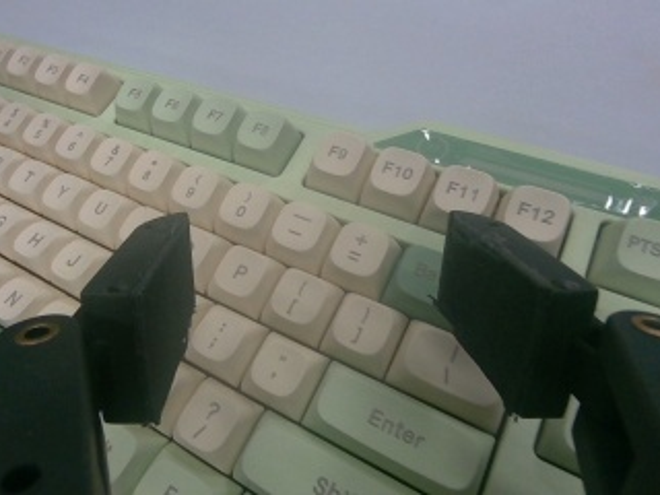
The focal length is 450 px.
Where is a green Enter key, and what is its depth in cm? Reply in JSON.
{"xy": [397, 421], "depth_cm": 10.1}
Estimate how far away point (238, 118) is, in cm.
15.1
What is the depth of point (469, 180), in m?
0.121
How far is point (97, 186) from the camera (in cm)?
15.6
